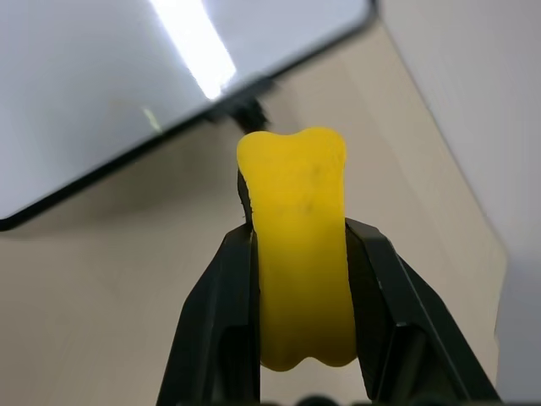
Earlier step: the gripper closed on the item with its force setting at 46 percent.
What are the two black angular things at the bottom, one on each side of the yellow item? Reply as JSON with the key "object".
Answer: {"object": "gripper fingers"}
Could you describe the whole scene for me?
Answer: A black gripper holds a yellow, soft-looking piece with wavy ends over a plain beige surface. At the upper left is a glossy white panel with a black edge, a bright light reflection and a small yellow-green mark. A pale grey area fills the right side.
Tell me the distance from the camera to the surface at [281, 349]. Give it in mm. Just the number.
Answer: 79
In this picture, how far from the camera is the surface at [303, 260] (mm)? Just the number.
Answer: 84
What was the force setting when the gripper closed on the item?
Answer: 46 percent
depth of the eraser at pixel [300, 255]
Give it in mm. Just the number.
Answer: 84
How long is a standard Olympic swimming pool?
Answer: A standard Olympic swimming pool is 50 metres long.
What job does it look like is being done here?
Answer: Probably wiping a whiteboard
